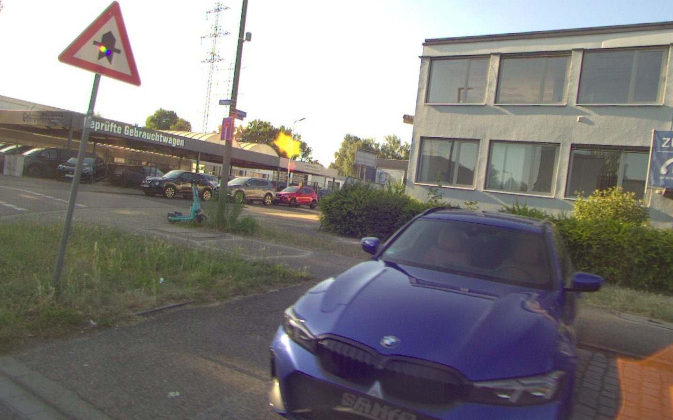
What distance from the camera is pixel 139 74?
5.24 metres

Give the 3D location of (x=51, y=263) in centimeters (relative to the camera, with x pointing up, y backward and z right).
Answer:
(-68, -621, -372)

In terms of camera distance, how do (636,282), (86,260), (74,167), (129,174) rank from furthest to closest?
(129,174)
(74,167)
(636,282)
(86,260)

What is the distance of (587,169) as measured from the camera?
18811 millimetres

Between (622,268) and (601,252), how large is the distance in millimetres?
578

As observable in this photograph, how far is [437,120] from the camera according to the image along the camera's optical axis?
18.3 meters

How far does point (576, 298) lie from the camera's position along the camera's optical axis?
11.6 feet

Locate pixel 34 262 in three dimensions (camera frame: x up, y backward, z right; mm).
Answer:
(-648, -6019, -3815)

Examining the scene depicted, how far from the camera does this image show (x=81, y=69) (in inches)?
183

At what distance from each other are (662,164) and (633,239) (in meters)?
5.64

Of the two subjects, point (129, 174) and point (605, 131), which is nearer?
point (605, 131)

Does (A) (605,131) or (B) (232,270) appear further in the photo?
(A) (605,131)

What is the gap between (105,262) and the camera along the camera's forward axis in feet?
20.4

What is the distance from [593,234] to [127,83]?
32.6ft

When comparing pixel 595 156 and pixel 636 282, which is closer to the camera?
pixel 636 282

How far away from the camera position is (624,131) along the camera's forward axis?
14.7 metres

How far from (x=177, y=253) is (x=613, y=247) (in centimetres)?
925

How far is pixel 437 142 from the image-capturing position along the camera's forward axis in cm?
1858

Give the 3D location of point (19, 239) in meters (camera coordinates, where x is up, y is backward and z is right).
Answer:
(-0.38, -6.30, -4.19)

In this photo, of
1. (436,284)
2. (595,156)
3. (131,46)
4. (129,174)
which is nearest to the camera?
(436,284)

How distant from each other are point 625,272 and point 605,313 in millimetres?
4144

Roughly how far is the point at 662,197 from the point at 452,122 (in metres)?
7.46

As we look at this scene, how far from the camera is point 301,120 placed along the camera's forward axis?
3794 cm
